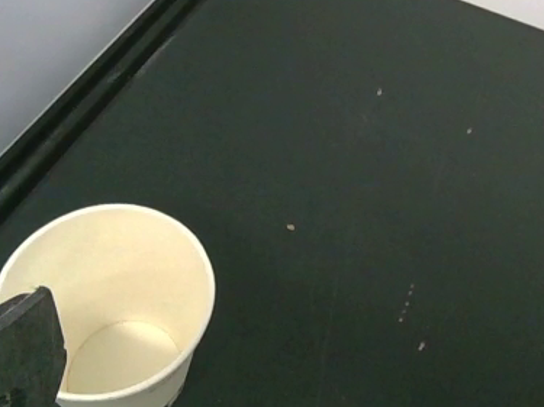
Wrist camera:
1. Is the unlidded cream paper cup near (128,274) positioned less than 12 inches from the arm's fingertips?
yes
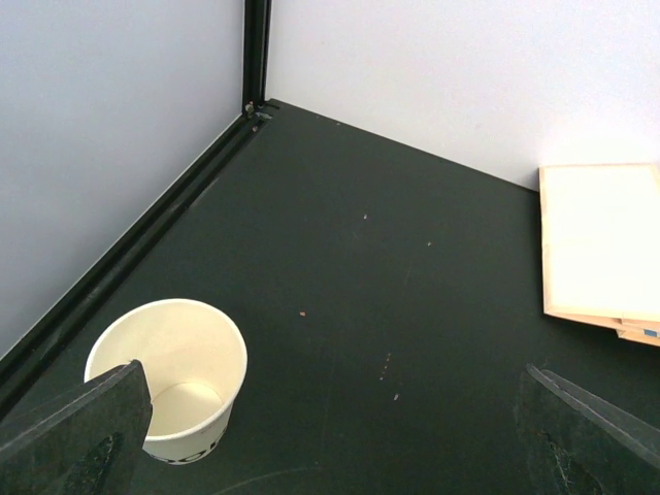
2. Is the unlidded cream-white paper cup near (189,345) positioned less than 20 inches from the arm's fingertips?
yes
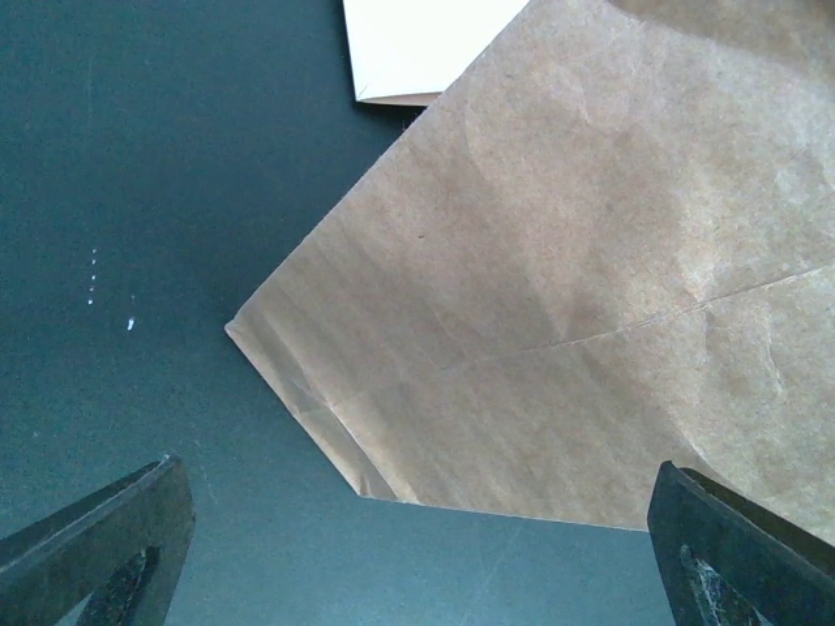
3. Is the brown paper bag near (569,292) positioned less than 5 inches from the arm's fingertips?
yes
